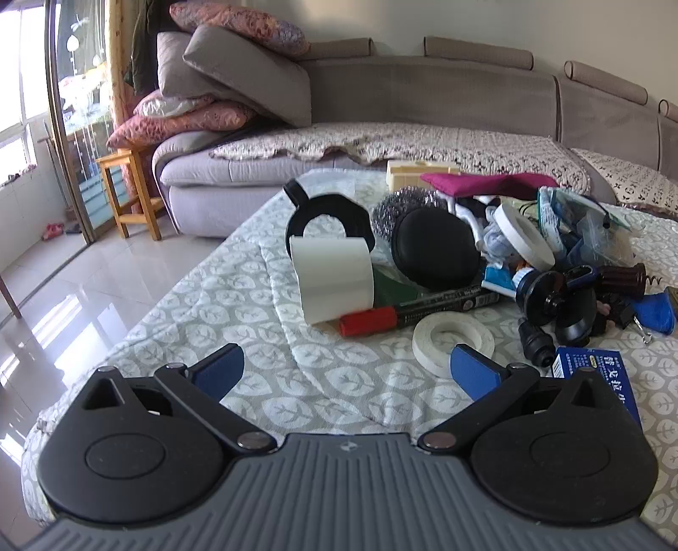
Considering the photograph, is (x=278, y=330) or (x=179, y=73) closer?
(x=278, y=330)

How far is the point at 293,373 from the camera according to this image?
14.7 centimetres

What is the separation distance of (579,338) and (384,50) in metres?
1.310

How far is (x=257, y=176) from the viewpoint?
75.7 centimetres

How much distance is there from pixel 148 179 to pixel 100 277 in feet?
1.320

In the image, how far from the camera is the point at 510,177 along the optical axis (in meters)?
0.217

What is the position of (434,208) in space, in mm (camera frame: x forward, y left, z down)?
(211, -58, -45)

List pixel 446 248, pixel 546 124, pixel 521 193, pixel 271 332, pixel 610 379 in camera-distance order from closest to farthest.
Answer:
pixel 610 379
pixel 271 332
pixel 446 248
pixel 521 193
pixel 546 124

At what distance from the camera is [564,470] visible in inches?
1.55

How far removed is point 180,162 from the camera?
81.9 cm

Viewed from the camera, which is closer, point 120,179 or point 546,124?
point 546,124

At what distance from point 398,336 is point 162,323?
0.475ft

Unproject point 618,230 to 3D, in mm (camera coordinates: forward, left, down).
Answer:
(180, -208, -34)

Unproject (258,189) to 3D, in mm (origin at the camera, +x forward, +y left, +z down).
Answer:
(786, 244, -221)

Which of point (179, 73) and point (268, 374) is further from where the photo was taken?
point (179, 73)

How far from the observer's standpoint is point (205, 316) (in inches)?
7.11

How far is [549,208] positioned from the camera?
194mm

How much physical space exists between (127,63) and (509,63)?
1564 mm

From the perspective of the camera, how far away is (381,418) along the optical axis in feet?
0.415

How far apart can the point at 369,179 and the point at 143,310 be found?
72.2 cm

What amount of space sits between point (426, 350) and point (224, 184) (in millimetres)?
802

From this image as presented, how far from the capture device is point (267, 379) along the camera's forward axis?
144 mm

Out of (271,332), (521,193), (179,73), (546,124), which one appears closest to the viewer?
(271,332)
